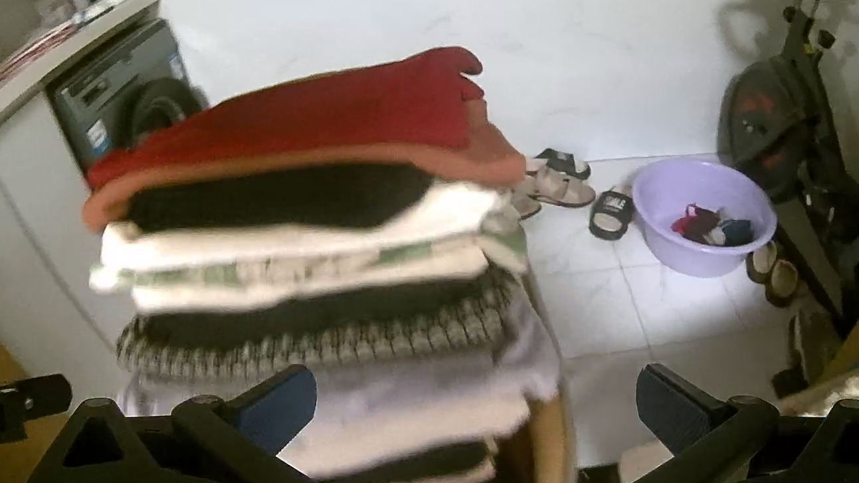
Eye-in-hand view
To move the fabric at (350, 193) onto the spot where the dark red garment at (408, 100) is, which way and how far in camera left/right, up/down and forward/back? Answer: 48 mm to the right, 93 mm up and 25 mm forward.
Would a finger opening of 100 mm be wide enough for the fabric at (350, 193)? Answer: Yep.
